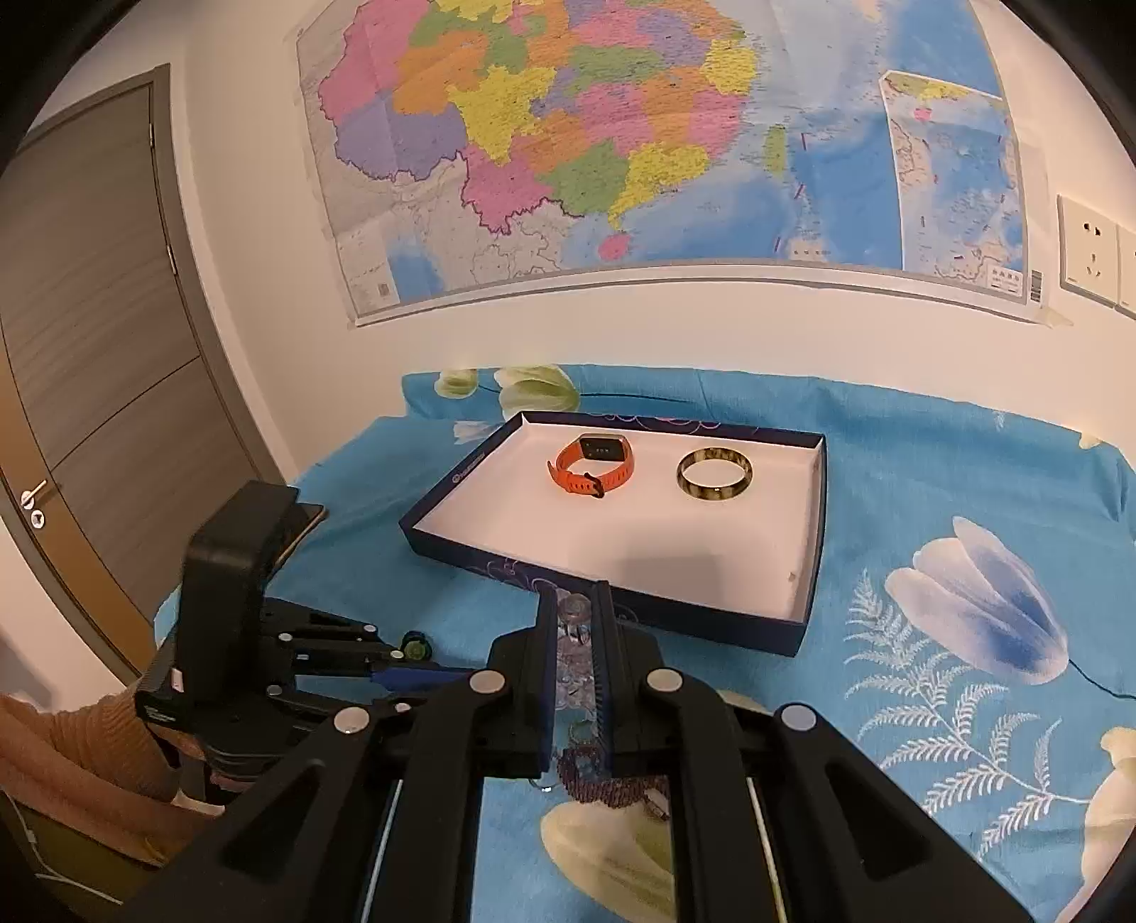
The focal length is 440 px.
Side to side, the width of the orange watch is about 70 millimeters.
